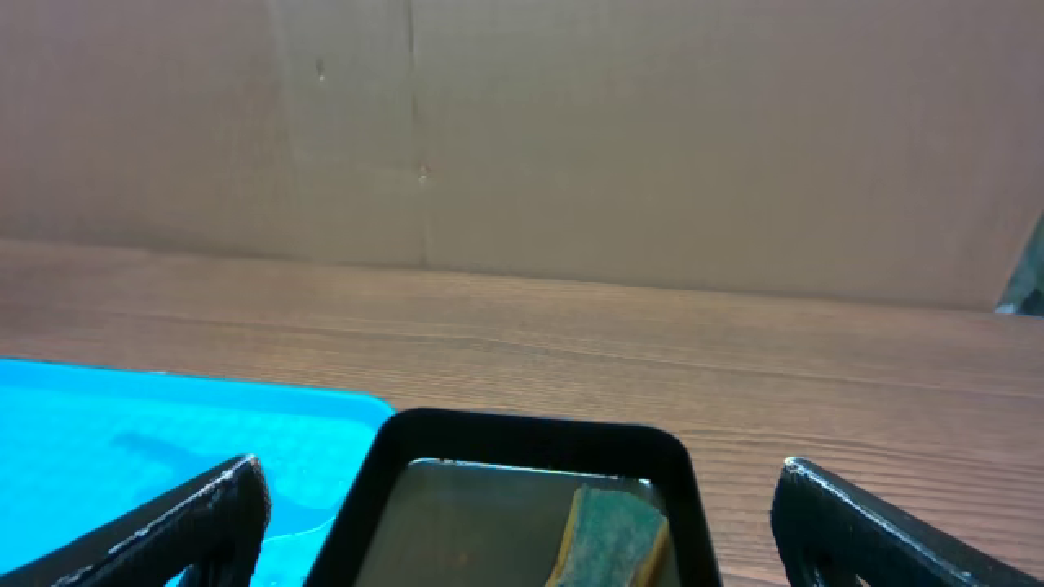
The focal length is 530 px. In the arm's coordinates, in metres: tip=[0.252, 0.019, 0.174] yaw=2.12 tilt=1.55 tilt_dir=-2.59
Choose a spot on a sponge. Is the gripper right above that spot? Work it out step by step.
Sponge: pixel (617, 530)
Going straight down, the gripper lands: below the picture
Gap right in the picture ~ 0.055 m
Gap up in the picture ~ 0.120 m
Picture right, in the arm's axes = (cos(yaw), sin(yaw)) = (cos(2.12), sin(2.12)) = (-0.522, 0.853)
Picture up, in the arm's axes = (-sin(yaw), cos(yaw)) = (-0.853, -0.522)
Move = gap right * picture right + gap up * picture up = 0.055 * (-0.522, 0.853) + 0.120 * (-0.853, -0.522) = (-0.131, -0.016) m
Target = tip + move = (0.252, 0.019) + (-0.131, -0.016) = (0.121, 0.003) m
Length of the move = sqrt((-0.131)**2 + (-0.016)**2) = 0.132 m
Lined up (within 0.02 m)? 0.132 >= 0.02, so no
